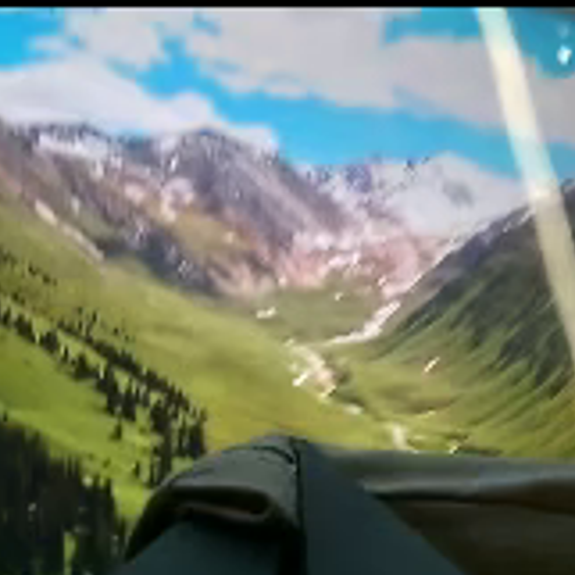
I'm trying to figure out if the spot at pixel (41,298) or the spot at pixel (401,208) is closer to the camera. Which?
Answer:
the spot at pixel (41,298)
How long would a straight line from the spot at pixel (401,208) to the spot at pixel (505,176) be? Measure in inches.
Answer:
5 in
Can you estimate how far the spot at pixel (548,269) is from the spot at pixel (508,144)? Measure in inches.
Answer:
5 in
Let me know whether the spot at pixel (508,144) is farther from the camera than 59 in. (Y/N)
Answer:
N
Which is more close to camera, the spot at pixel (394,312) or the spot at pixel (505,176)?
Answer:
the spot at pixel (394,312)
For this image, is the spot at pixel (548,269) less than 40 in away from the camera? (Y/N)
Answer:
Y
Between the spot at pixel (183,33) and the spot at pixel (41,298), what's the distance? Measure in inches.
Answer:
12 in
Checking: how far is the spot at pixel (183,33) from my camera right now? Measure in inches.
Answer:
30 in
